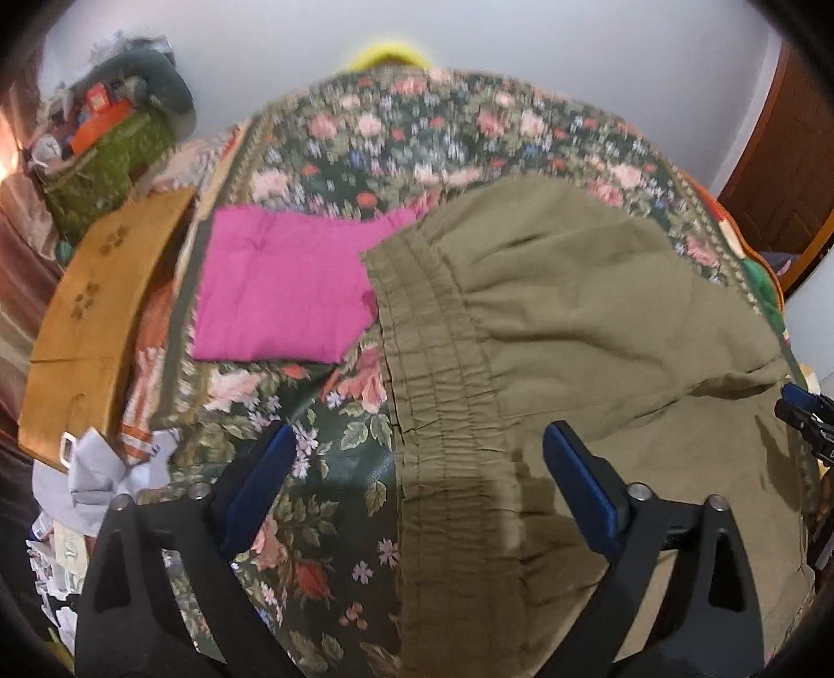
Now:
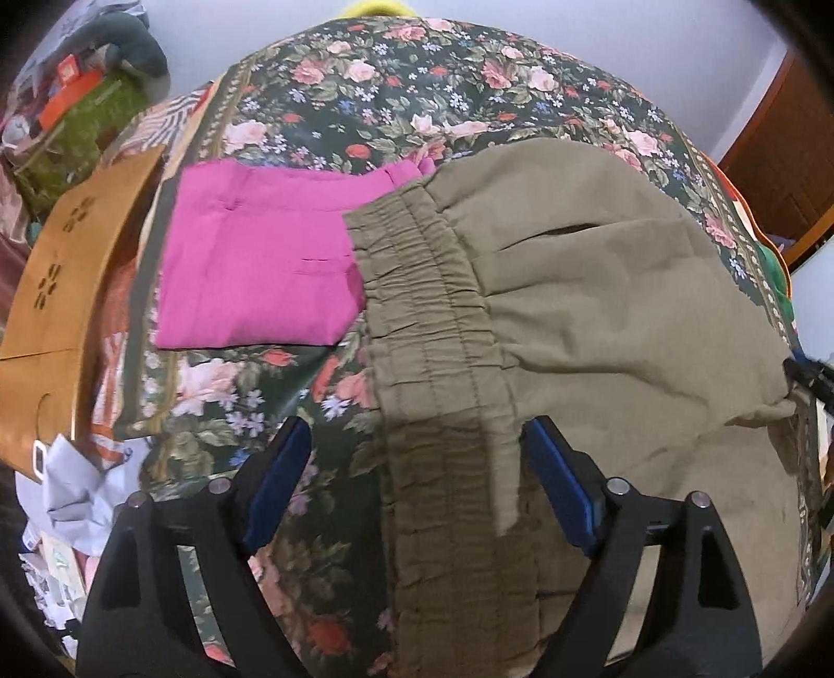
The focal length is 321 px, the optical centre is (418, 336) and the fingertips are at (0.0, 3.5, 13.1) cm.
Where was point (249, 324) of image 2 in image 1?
[273, 342]
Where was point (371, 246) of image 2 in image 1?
[381, 273]
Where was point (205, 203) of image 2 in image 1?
[236, 243]
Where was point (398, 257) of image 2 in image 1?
[400, 279]
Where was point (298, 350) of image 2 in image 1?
[312, 367]
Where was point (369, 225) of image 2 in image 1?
[378, 257]
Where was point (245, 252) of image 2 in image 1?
[271, 284]
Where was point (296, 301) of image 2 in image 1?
[312, 326]
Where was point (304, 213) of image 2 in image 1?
[321, 253]
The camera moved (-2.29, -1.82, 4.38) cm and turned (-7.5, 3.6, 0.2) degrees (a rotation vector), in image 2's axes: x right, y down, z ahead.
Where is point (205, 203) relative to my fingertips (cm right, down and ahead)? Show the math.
Same point in image 1: (236, 243)
Lens distortion: too large to triangulate
Estimated depth ≈ 21.0 cm
Right of the camera ≈ -18.0 cm
Down from the camera ≈ -11.3 cm
Offset = (right, down, depth) − fingertips = (-18.0, -11.3, 21.0) − (0.0, 3.5, 13.1) = (-18.0, -14.8, 7.9) cm
Between the fingers? no
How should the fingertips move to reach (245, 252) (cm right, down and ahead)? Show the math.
Same point in image 1: (271, 284)
Lens distortion: too large to triangulate
Estimated depth ≈ 21.0 cm
Right of the camera ≈ -13.0 cm
Down from the camera ≈ -6.3 cm
Offset = (right, down, depth) − fingertips = (-13.0, -6.3, 21.0) − (0.0, 3.5, 13.1) = (-13.0, -9.8, 7.9) cm
Between the fingers? no
